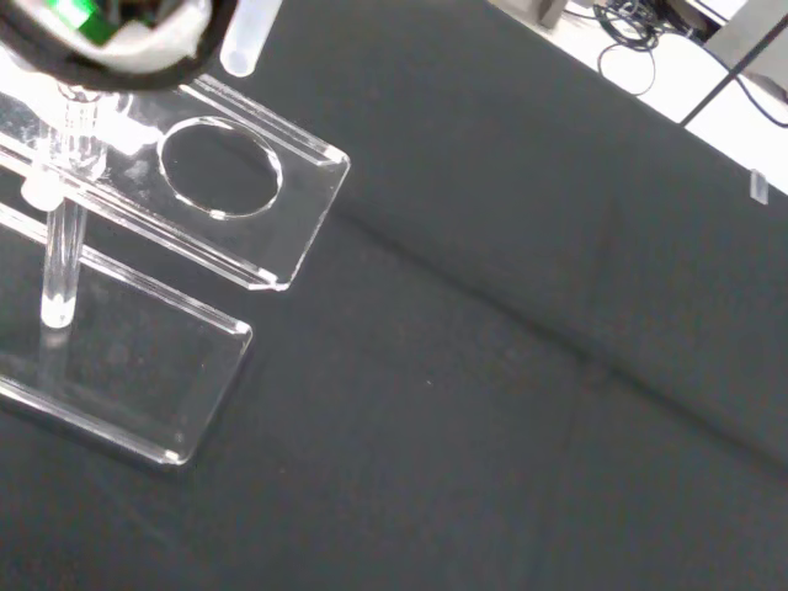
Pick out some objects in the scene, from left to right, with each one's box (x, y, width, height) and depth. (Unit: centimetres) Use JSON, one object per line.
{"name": "clear acrylic rack", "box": [0, 47, 350, 418], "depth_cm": 51.0}
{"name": "black cable", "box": [564, 0, 224, 129], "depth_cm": 187.5}

